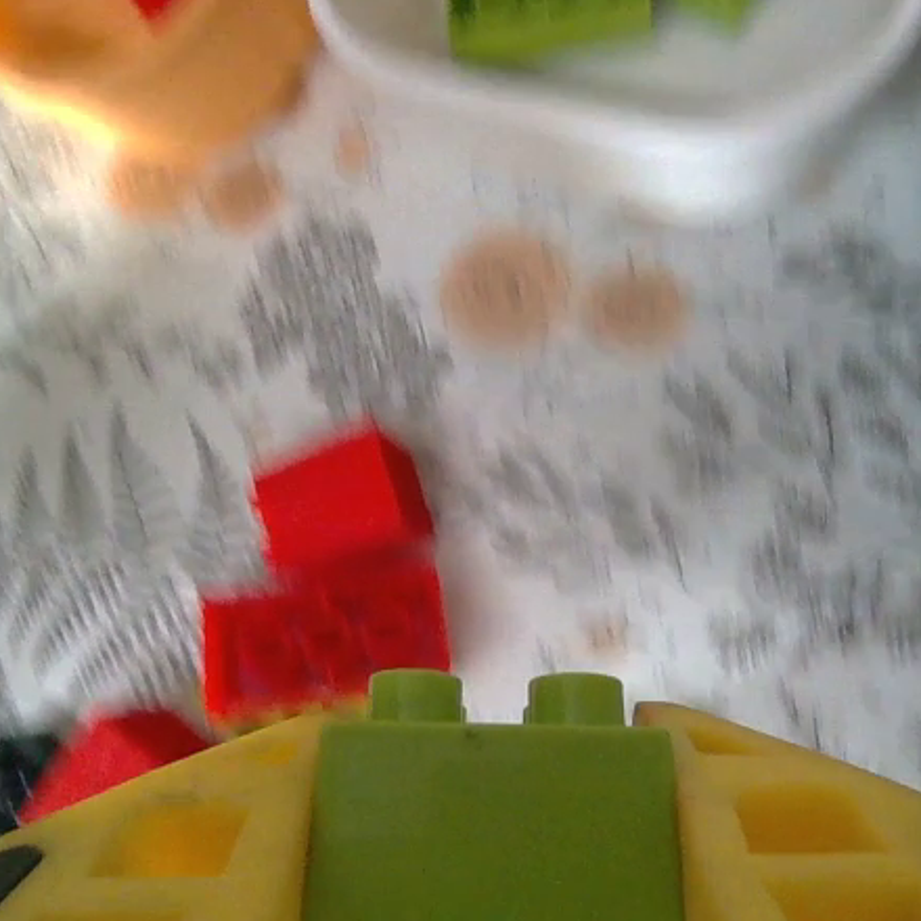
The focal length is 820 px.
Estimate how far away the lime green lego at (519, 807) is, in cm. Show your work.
Real span ≈ 3.1 cm
Edge pixels: (312, 807), (675, 807)
Apparent span = 675 - 312 = 363 px
Distance = focal length × real span / apparent span = 820 × 3.1 / 363 = 7.0 cm
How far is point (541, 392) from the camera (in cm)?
24.9
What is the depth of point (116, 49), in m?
0.322
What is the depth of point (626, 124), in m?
0.191
